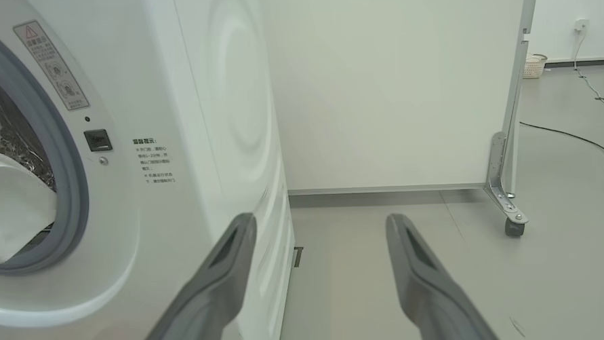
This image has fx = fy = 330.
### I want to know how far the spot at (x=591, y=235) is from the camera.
Along the camera's viewing axis, the spot at (x=591, y=235) is 83 centimetres out.

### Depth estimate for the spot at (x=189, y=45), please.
From where the picture was taken, the spot at (x=189, y=45) is about 34 centimetres away.

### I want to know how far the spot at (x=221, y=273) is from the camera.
Measured from the camera, the spot at (x=221, y=273) is 8 centimetres away.

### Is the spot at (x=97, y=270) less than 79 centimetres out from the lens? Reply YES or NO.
YES

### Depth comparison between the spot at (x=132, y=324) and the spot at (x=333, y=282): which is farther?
When the spot at (x=132, y=324) and the spot at (x=333, y=282) are compared by camera distance, the farther is the spot at (x=333, y=282).

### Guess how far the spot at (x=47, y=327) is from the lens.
The estimated depth of the spot at (x=47, y=327) from the camera is 42 centimetres.

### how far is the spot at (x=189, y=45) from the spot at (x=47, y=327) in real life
Straight-line distance, the spot at (x=47, y=327) to the spot at (x=189, y=45): 42 centimetres.

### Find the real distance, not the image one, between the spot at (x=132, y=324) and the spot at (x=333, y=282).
Taking depth into account, the spot at (x=132, y=324) and the spot at (x=333, y=282) are 47 centimetres apart.

